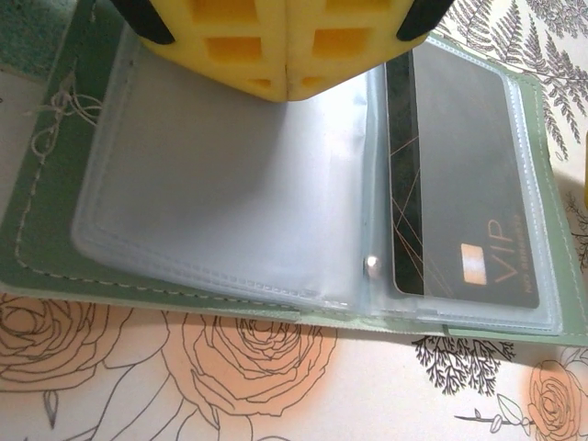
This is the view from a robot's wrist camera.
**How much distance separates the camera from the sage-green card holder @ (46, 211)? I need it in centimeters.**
6.7

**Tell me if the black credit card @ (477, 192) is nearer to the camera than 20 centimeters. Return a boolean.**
True

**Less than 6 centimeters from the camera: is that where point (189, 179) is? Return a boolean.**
False

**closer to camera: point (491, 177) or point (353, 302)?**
point (353, 302)

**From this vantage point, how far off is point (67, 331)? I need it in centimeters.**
6.4

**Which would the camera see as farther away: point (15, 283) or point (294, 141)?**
point (294, 141)

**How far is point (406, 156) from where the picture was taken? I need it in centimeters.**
10.8

